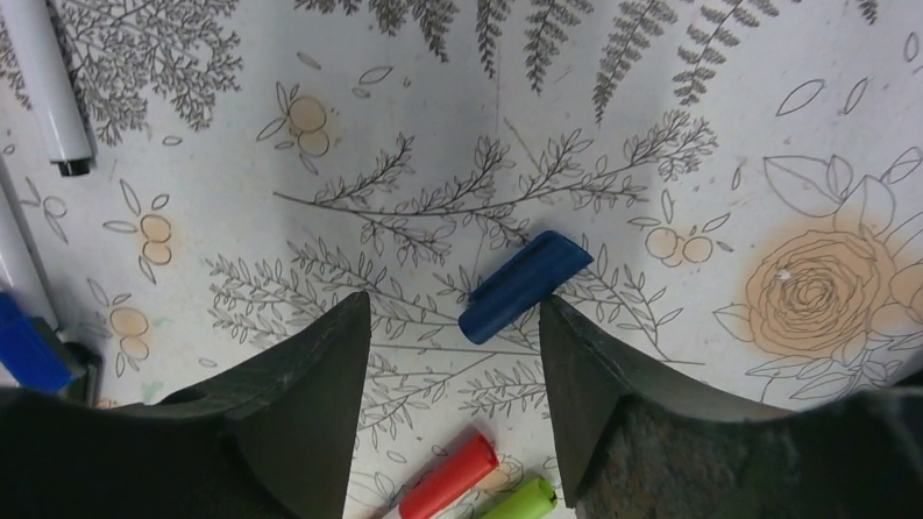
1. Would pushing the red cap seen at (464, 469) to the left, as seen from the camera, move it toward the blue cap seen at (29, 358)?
Yes
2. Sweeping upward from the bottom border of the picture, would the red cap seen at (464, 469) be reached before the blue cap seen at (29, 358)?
Yes
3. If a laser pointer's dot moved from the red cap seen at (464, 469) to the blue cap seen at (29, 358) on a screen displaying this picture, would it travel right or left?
Left
